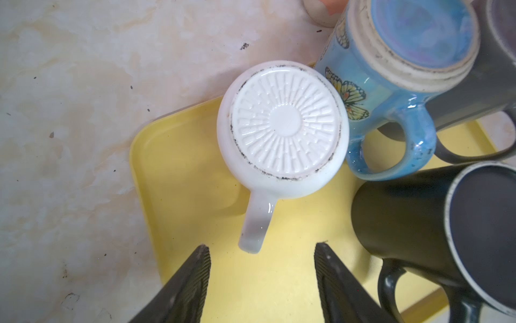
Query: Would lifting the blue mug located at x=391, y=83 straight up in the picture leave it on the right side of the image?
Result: yes
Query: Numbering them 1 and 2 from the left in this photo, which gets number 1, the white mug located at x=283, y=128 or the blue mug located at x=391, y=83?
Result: the white mug
